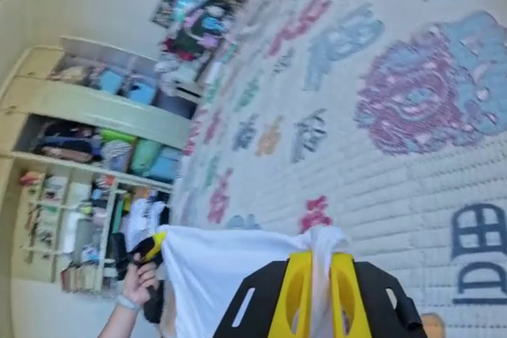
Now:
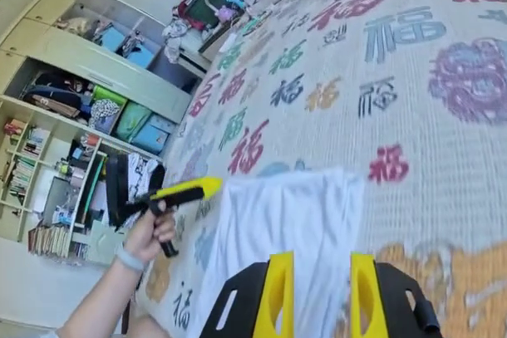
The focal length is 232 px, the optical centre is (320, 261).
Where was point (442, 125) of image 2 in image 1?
[365, 165]
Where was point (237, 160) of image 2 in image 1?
[213, 209]
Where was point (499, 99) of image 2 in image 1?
[437, 111]
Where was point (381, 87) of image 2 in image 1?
[312, 123]
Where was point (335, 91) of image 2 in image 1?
[278, 133]
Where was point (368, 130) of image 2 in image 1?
[300, 179]
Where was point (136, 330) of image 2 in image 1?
out of view
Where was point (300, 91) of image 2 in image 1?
[253, 134]
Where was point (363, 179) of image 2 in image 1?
[295, 238]
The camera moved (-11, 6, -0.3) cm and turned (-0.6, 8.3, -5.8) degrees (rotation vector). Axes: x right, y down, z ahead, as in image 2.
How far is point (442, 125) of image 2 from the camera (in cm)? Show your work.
In image 1: (365, 165)
Lens distortion: too large to triangulate
Depth by eye ≈ 20.6 cm
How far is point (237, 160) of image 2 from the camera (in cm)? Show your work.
In image 1: (213, 209)
Lens distortion: too large to triangulate
Depth by eye ≈ 41.6 cm
